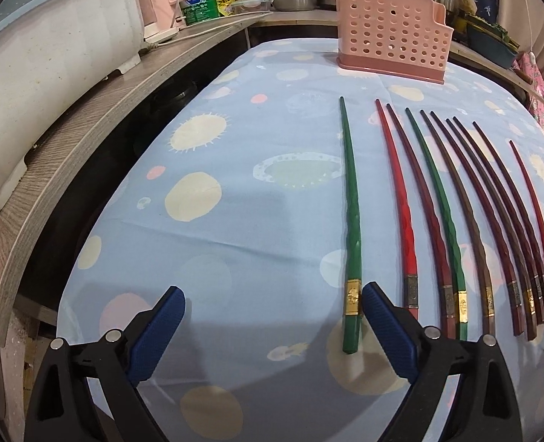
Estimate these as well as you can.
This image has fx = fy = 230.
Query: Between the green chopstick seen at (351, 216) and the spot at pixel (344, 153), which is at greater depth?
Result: the spot at pixel (344, 153)
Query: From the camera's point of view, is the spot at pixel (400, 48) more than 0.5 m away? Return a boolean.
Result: false
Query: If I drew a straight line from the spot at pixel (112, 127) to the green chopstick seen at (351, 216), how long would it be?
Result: 0.221 m
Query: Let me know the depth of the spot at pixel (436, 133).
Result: 0.177 m
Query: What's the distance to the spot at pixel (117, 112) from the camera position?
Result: 0.170 m
